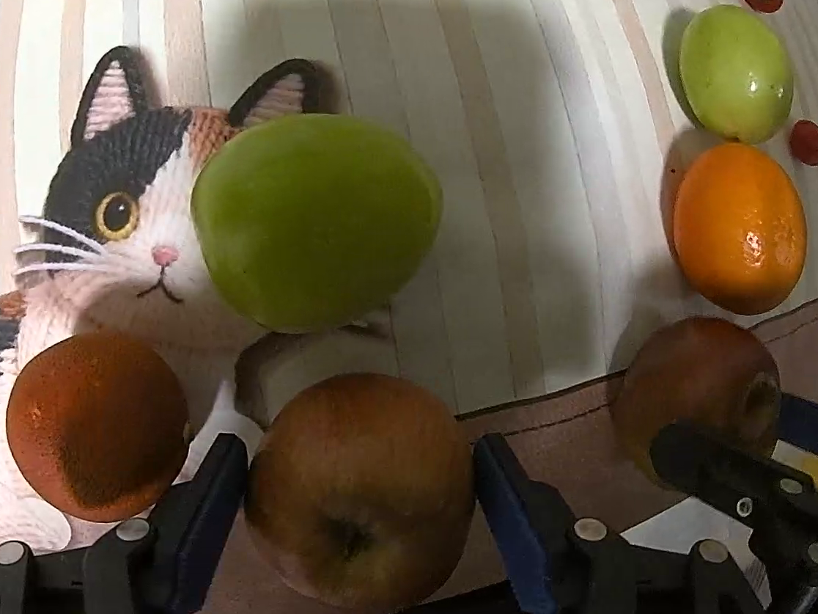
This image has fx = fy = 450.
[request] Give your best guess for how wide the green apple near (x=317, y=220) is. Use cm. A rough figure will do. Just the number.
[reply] 5
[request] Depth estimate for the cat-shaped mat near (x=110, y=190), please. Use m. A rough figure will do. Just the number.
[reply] 0.13
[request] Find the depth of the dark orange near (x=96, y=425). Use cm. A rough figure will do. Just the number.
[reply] 9
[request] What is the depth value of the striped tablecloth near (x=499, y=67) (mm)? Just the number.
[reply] 132
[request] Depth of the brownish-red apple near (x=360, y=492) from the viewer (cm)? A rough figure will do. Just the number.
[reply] 9
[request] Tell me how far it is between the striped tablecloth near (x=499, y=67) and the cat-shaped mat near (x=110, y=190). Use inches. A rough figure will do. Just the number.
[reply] 5
